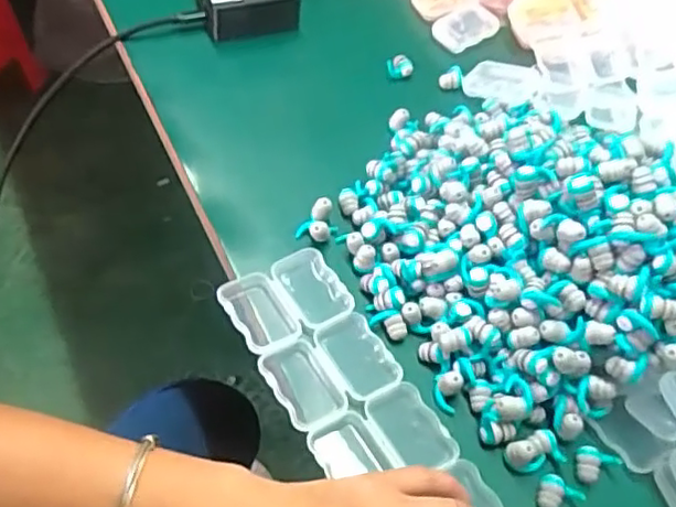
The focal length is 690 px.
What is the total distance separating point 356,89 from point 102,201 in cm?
98.1

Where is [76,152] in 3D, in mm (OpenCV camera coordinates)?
(-570, -214, 1464)

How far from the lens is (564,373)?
0.405 m

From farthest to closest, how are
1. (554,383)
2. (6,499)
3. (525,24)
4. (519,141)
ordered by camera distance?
(525,24)
(519,141)
(554,383)
(6,499)

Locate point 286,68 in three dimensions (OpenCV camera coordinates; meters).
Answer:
(-0.046, -0.153, 0.589)

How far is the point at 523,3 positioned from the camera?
2.026ft

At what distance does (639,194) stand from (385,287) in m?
0.158

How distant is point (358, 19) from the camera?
651 mm

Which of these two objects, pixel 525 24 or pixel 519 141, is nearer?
pixel 519 141

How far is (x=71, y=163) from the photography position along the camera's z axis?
144.2 cm

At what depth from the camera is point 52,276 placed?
51.22 inches

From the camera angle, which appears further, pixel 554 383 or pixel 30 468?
pixel 554 383

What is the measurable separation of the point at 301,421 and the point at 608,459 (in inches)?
7.00

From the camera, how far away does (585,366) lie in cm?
41.1

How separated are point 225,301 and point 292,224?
83 millimetres

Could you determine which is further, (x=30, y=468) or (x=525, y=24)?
(x=525, y=24)

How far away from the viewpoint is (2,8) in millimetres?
1666

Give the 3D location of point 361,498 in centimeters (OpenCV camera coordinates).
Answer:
(1.0, 12.0, 32.6)

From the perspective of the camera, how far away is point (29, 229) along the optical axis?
1348 mm

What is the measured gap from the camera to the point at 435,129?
0.531m

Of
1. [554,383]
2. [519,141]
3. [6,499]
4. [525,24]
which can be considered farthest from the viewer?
[525,24]

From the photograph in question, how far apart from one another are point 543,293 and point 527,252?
35mm

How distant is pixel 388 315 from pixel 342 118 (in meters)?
0.193
